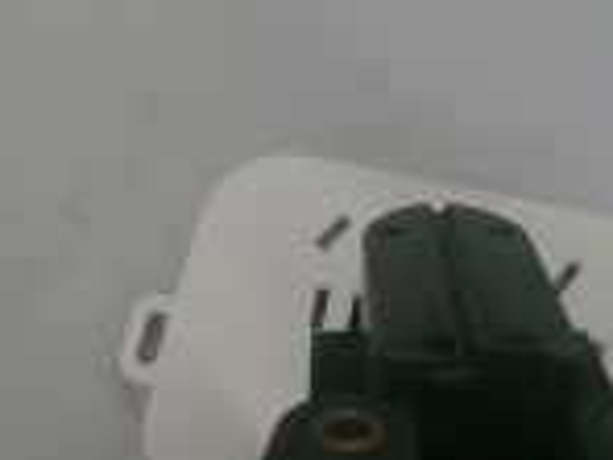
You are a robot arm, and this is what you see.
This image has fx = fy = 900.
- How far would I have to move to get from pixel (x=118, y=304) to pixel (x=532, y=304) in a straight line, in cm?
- Approximately 11.9 centimeters.
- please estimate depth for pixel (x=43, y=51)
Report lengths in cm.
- Approximately 20.8 centimeters.
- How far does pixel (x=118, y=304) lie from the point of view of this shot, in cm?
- Approximately 18.7 centimeters.
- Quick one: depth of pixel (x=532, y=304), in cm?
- Approximately 8.4 centimeters.
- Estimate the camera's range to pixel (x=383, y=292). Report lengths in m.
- Approximately 0.088 meters.
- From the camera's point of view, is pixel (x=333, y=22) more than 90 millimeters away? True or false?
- True.
